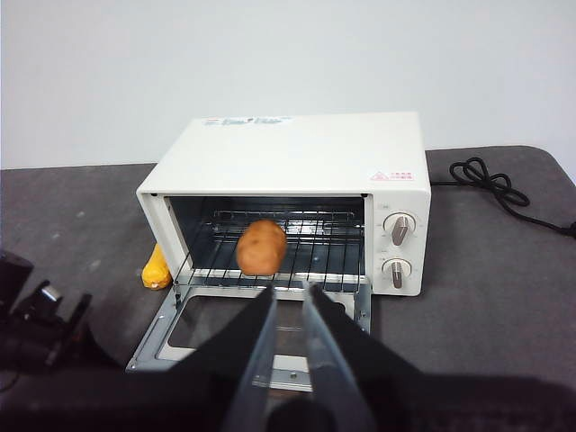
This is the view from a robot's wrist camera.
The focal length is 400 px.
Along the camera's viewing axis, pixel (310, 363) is 121 millimetres out.
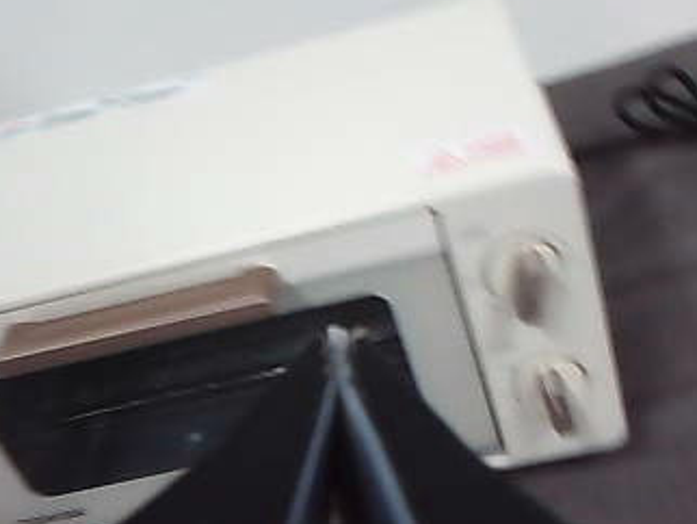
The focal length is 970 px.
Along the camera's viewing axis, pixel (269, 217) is 461 millimetres out.
